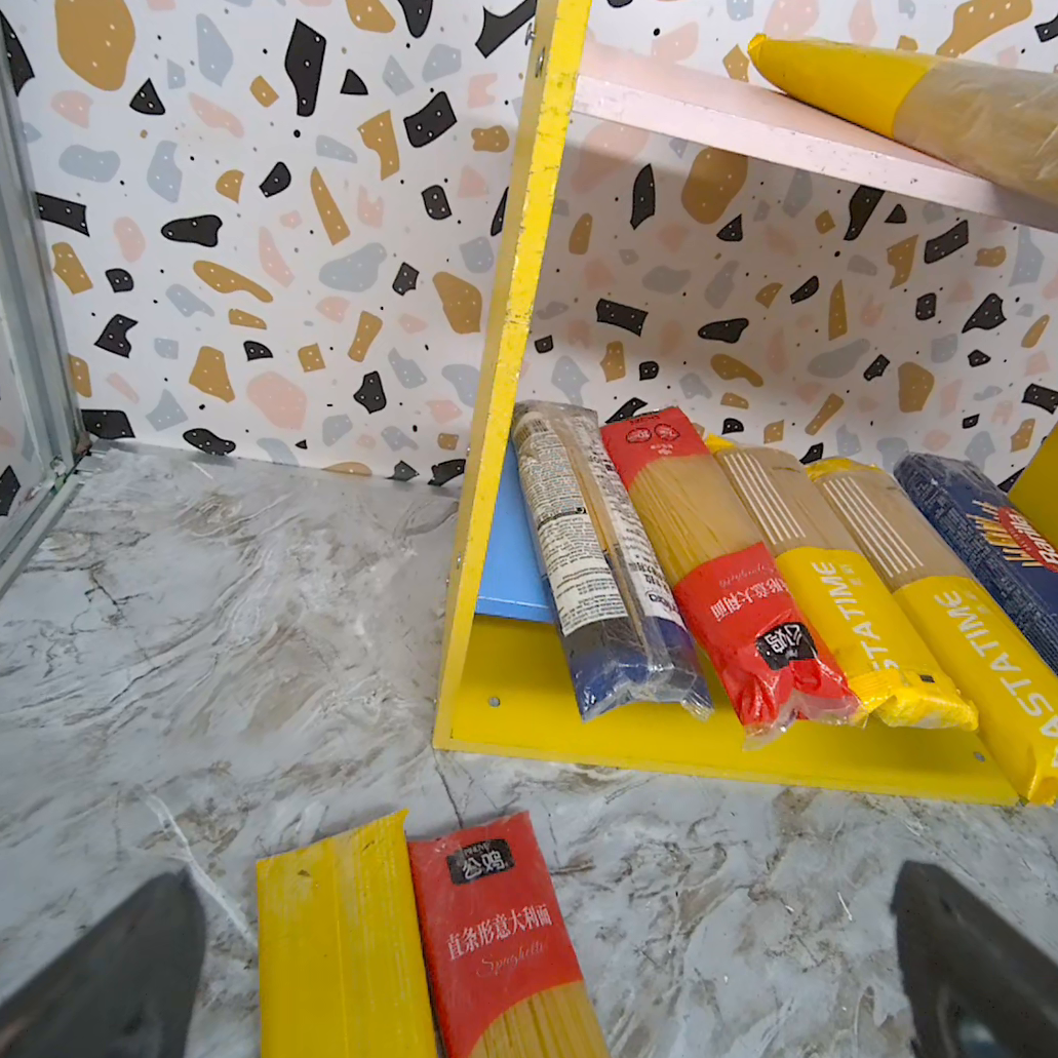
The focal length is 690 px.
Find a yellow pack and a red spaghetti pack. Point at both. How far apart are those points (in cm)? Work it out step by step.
Yellow pack: at (904, 689), depth ≈ 39.3 cm
Red spaghetti pack: at (781, 680), depth ≈ 38.4 cm
Gap in the image plane ≈ 7.3 cm
Depth gap = 39.3 - 38.4 = 0.9 cm
Distance = √(gap in the image plane² + depth gap²) = √(7.3² + 0.9²) = 7.4 cm
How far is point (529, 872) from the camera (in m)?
0.416
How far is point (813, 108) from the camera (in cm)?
39.4
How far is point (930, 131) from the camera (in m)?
0.320
